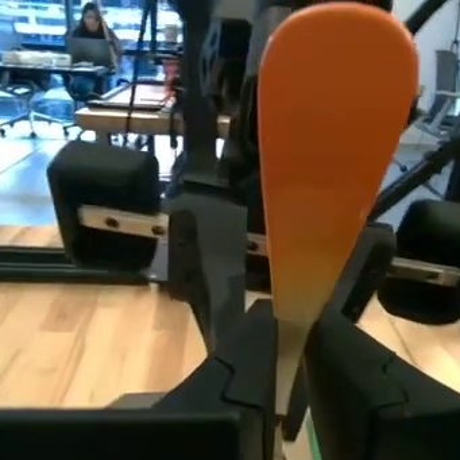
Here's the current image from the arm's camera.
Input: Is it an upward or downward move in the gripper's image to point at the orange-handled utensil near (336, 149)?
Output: up
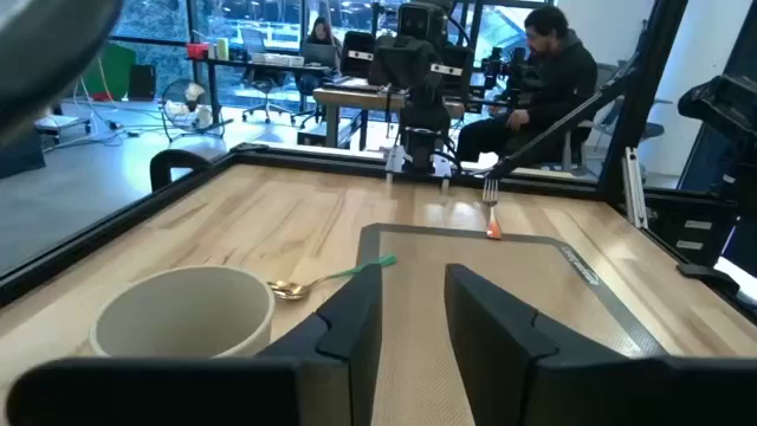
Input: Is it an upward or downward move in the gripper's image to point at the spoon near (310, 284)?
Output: down
